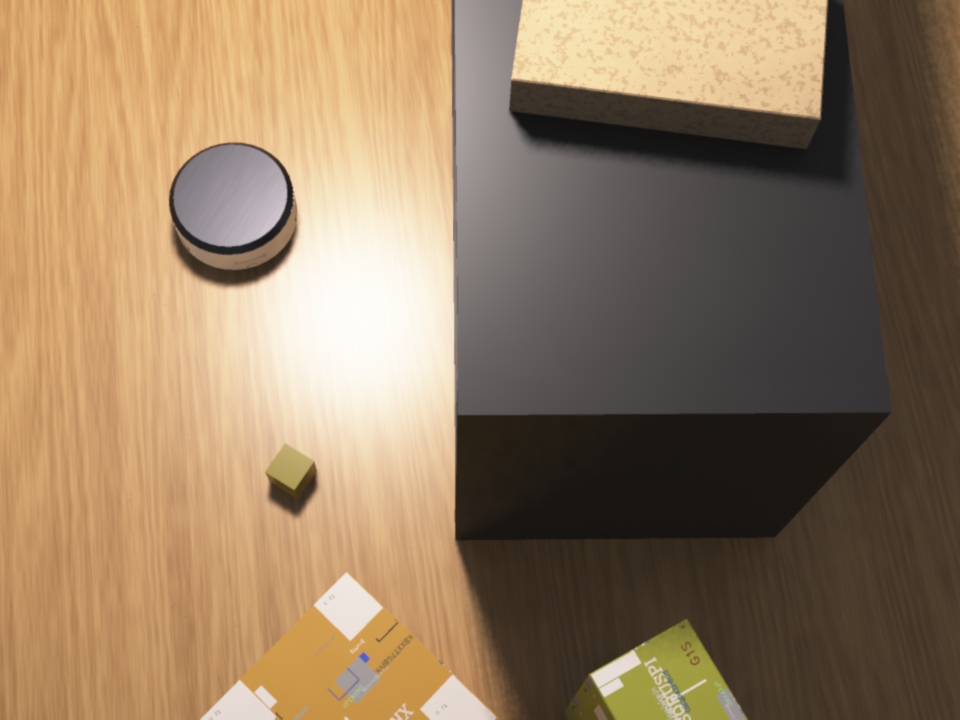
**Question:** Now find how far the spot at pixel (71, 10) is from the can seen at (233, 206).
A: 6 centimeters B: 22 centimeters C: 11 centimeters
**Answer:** B

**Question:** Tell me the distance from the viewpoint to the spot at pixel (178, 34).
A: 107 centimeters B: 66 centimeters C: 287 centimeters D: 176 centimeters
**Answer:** A

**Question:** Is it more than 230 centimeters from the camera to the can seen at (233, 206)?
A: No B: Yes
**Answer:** A

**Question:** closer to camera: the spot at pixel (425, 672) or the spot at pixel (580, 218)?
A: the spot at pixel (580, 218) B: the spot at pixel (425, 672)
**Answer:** A

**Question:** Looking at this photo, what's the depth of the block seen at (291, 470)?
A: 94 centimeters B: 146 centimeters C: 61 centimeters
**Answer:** A

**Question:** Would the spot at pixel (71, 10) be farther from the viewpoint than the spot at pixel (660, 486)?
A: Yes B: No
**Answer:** A

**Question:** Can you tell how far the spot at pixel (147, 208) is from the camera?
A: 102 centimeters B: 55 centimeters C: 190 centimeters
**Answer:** A

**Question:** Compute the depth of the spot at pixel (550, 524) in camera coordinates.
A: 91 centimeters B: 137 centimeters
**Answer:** A

